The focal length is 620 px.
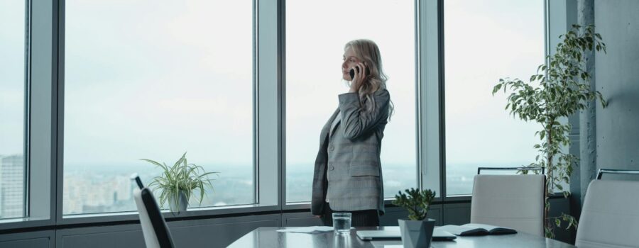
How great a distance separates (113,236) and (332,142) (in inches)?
51.4

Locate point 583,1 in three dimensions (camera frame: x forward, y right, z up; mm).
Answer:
(4828, 2071, 965)

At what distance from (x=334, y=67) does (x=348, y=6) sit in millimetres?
489

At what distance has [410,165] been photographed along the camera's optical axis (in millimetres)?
4816

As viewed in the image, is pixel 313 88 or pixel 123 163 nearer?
pixel 123 163

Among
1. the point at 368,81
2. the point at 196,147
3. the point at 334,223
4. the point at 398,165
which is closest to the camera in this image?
the point at 334,223

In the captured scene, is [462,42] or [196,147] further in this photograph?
[462,42]

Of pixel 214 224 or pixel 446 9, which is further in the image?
pixel 446 9

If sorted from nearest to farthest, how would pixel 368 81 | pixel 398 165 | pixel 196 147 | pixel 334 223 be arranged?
pixel 334 223
pixel 368 81
pixel 196 147
pixel 398 165

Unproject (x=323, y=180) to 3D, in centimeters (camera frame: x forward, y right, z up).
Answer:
(331, 2, -30)

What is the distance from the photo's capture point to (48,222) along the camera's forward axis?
3168mm

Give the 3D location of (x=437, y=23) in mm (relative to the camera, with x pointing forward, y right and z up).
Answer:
(4809, 922, 789)

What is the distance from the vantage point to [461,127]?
16.5 feet

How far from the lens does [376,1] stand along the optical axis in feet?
15.4

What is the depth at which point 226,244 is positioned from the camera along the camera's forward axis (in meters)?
3.80

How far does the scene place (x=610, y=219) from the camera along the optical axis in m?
2.40

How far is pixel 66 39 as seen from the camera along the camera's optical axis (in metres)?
3.42

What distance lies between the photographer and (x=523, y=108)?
465cm

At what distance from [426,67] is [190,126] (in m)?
1.96

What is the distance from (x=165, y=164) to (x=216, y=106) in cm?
53

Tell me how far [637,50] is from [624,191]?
2092 millimetres

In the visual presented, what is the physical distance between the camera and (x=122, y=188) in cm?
359

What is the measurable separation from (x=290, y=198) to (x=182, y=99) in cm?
99
